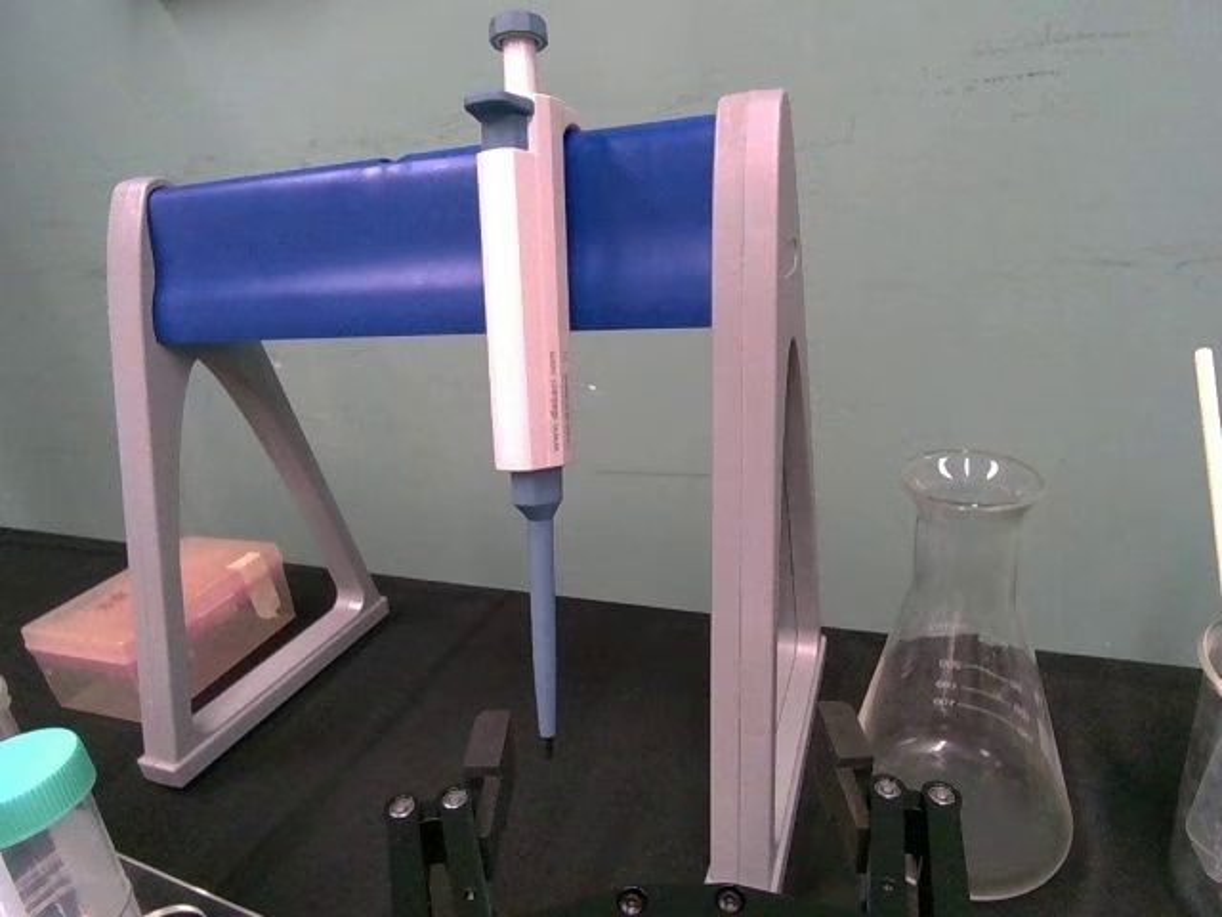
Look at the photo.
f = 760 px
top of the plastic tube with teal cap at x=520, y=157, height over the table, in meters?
0.296
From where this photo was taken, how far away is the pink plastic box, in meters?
0.453
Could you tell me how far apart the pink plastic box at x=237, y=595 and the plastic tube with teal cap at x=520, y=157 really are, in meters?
0.345
